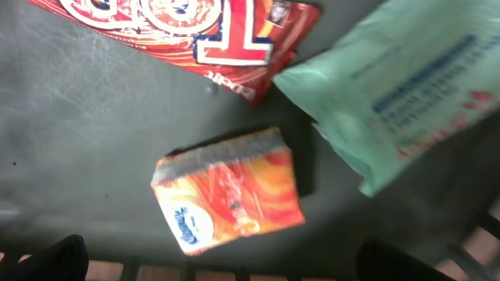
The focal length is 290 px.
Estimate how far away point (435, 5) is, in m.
0.119
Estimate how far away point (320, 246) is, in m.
0.194
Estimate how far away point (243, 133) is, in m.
0.162
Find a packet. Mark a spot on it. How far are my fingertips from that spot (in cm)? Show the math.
Where the fingertips would meet: pixel (217, 252), depth ≈ 9.5 cm
Packet: pixel (400, 87), depth ≈ 12.5 cm
Forward = object depth − fingertip depth = 12.5 − 9.5 = 3.0 cm
Right of the fingertips ≈ 8.1 cm
Down from the fingertips ≈ -6.2 cm
Distance = √(forward² + right² + down²) = √(3.0² + 8.1² + (-6.2)²) = 10.6 cm
